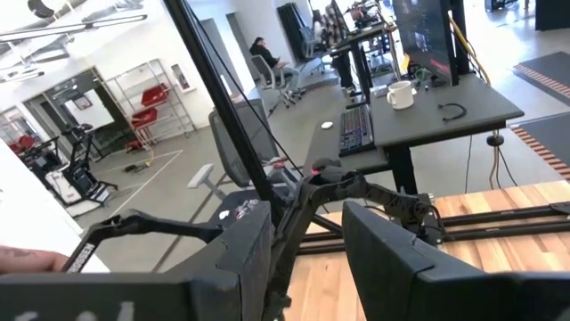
**Question:** Need depth of the spot at (241, 42) from the camera. No need to be exact. Reply in plain English.
**Answer:** In camera coordinates, the spot at (241, 42) has a depth of 5.6 m.

**Question:** Checking: how far is the spot at (270, 66) from my camera right now? No need to be exact. Reply in plain English.
**Answer:** The camera sees the spot at (270, 66) at a depth of 5.4 m.

**Question:** Compute the depth of the spot at (223, 211) in camera coordinates. No need to be exact. Reply in plain English.
**Answer:** Measured from the camera, the spot at (223, 211) is 1.9 m away.

**Question:** Can you tell how much farther the camera is from the spot at (28, 127) than from the spot at (403, 204)? No need to be exact. Reply in plain English.
**Answer:** Behind the spot at (403, 204), at a greater camera distance, sits the spot at (28, 127), by 4.2 m.

